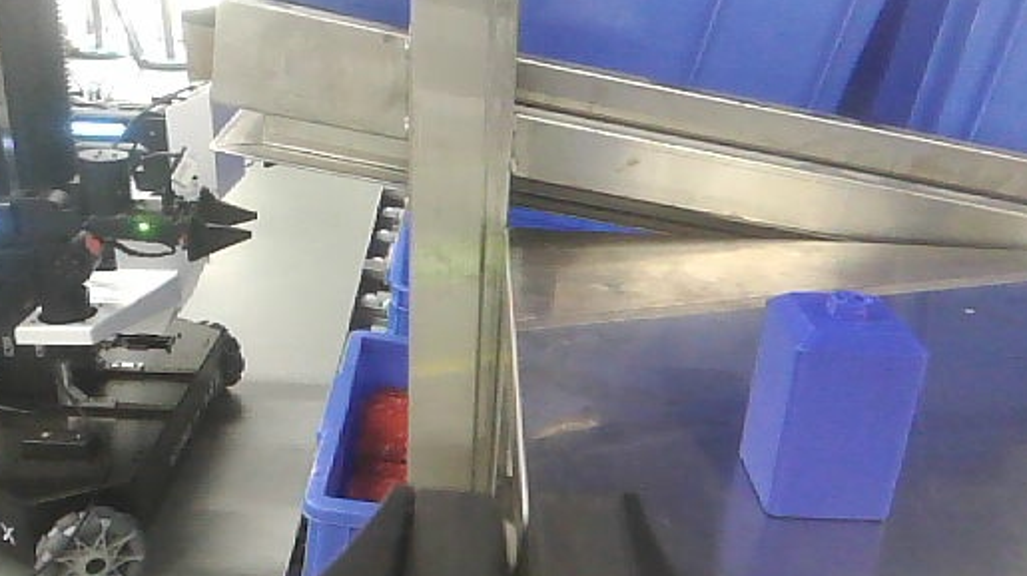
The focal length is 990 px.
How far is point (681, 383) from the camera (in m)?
0.458
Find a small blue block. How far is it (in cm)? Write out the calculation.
Pixel: (838, 379)
Edges: (811, 516), (855, 293)
Size in the image = sqrt((855 - 811)^2 + (516 - 293)^2) = 227 px
True size: about 8.2 cm
Distance = focal length * true size / size in the image = 990 * 8.2 / 227 = 35.8 cm
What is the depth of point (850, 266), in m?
0.624
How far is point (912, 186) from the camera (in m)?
0.680
